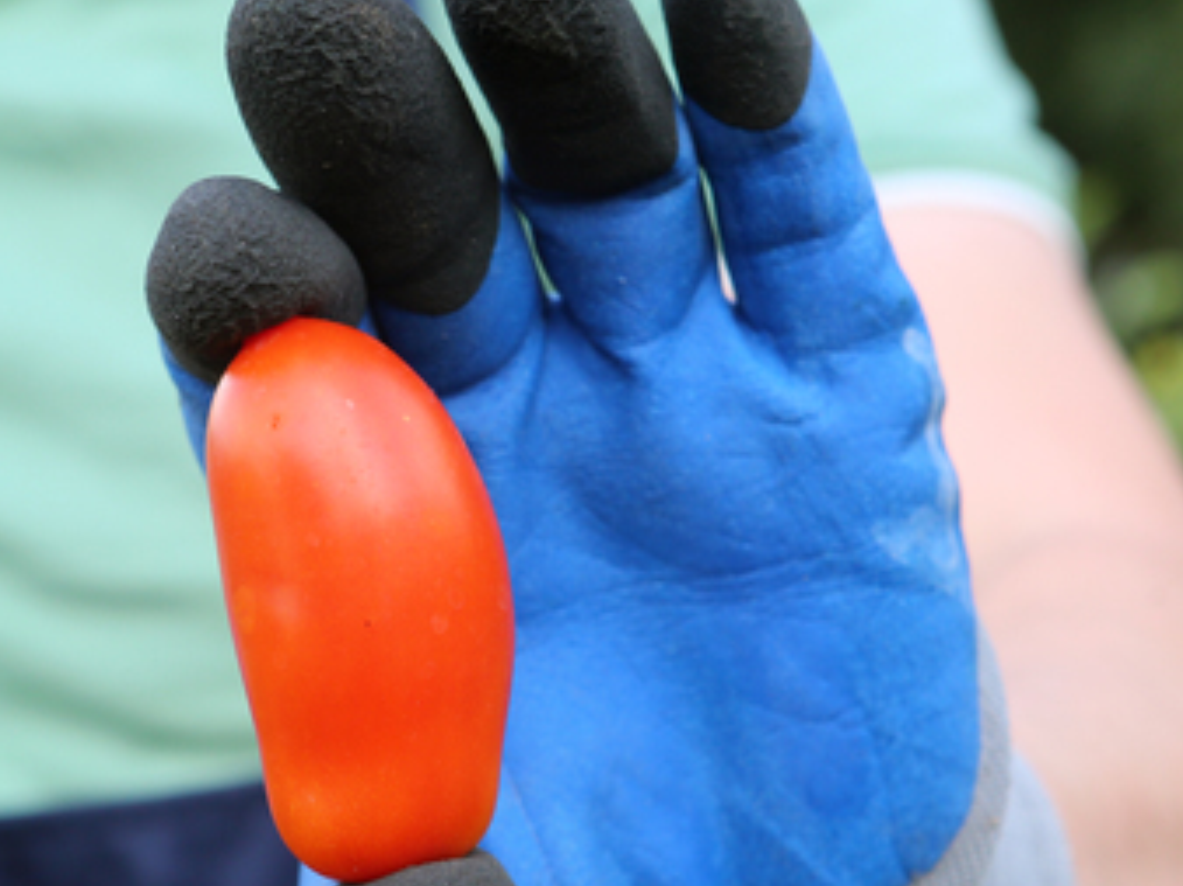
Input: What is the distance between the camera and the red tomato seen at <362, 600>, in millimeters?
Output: Relative to the camera, the red tomato seen at <362, 600> sits at a depth of 418 mm.
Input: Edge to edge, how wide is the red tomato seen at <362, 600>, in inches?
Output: Edge to edge, the red tomato seen at <362, 600> spans 1.6 in.
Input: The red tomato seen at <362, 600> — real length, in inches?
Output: Physically, the red tomato seen at <362, 600> is about 3.3 in in length.
